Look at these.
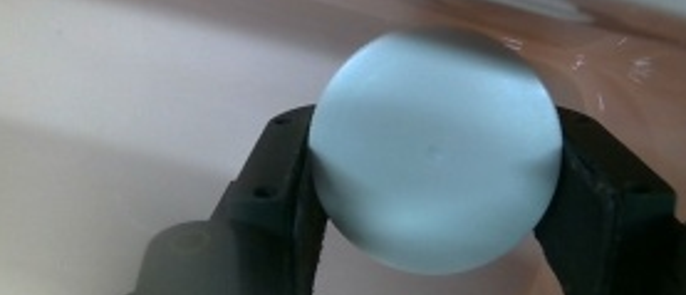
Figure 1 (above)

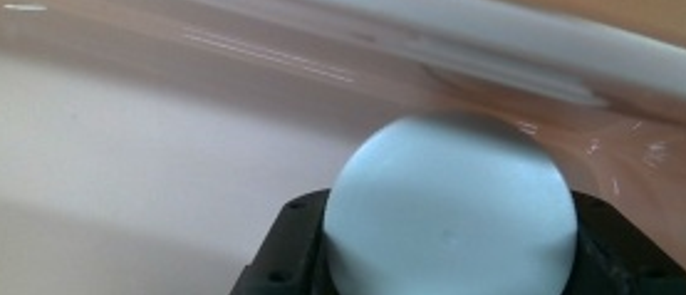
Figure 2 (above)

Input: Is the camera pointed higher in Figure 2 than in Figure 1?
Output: yes
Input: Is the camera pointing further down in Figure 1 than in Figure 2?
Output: yes
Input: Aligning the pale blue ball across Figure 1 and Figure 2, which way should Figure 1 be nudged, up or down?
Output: down
